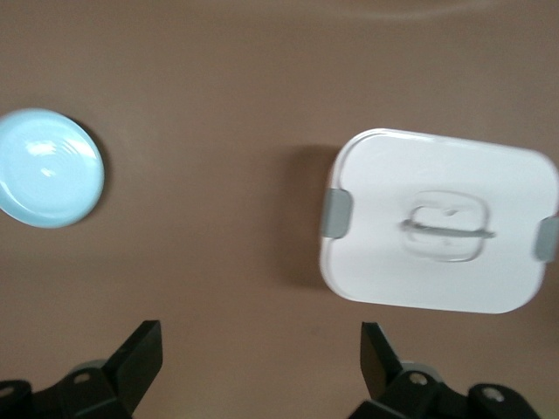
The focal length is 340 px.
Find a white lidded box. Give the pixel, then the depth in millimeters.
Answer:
(441, 223), 465 millimeters

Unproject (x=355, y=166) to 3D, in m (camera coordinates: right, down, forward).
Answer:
(0.095, -0.061, 0.440)

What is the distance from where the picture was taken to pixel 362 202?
449mm

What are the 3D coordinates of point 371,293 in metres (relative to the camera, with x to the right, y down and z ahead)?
(0.124, 0.111, 0.468)

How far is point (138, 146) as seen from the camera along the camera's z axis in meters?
0.562

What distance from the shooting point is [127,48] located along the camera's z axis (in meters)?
0.541

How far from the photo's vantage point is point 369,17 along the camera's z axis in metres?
0.566

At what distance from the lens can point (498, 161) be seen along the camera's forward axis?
45.9 centimetres

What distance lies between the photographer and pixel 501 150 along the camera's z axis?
45.8 centimetres

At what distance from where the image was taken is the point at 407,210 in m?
0.458

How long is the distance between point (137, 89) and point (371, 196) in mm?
412

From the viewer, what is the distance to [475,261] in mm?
474

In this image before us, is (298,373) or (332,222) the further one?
(298,373)

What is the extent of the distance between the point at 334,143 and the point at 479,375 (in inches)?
21.57

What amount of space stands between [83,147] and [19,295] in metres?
0.282

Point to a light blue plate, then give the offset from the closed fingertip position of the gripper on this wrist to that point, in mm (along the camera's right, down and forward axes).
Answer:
(48, 166), offset (-372, -139, 384)

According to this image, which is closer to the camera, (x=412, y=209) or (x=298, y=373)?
(x=412, y=209)

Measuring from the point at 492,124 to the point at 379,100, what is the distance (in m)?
0.215

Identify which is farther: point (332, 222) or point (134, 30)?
point (134, 30)
